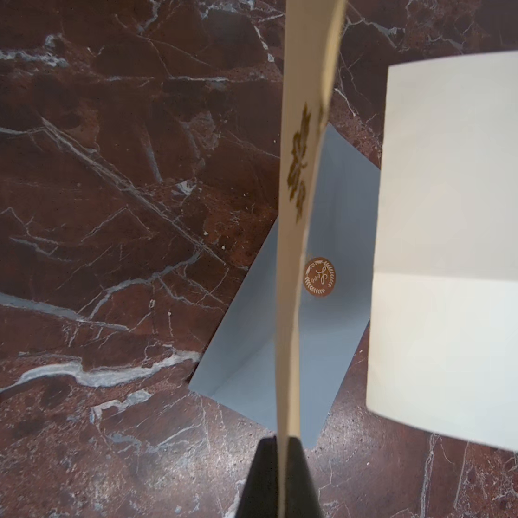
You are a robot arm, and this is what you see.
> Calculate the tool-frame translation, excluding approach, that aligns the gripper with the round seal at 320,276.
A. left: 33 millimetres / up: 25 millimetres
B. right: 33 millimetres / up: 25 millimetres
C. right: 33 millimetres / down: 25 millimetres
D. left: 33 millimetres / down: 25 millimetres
C
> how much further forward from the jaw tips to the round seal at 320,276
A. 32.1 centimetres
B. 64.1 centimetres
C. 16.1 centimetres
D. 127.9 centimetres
C
